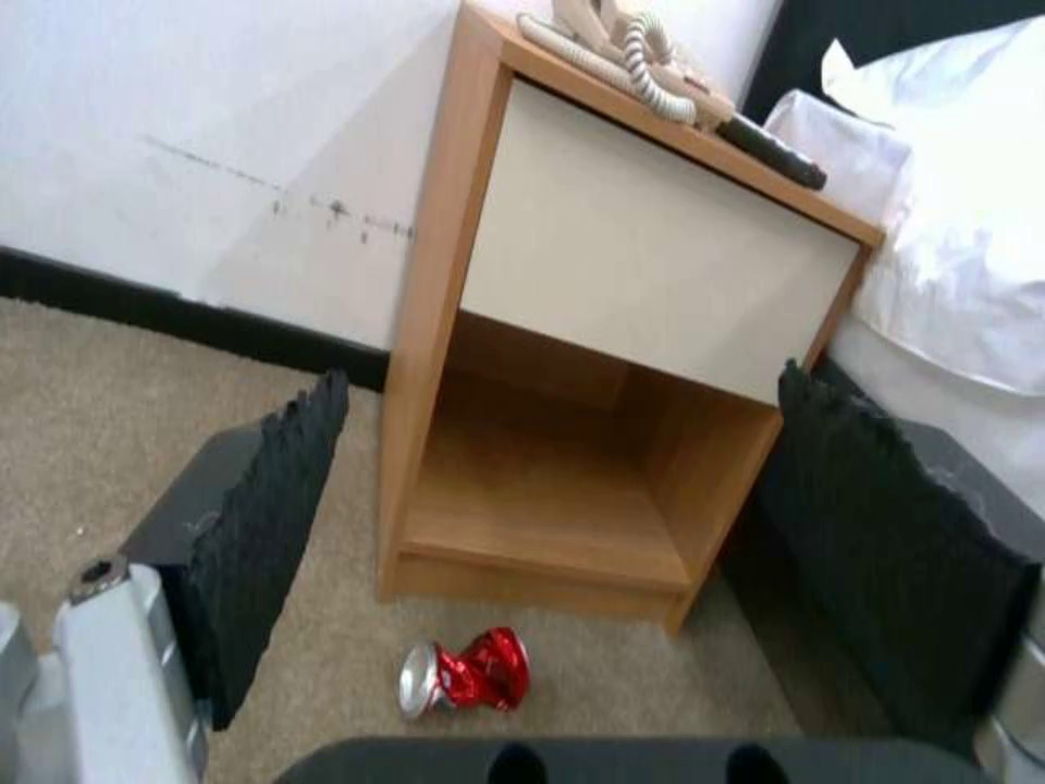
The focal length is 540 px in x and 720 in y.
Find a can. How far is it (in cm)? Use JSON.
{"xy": [469, 673], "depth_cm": 52.1}
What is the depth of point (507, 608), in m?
0.642
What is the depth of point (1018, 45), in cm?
56.3
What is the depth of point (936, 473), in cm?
8.4
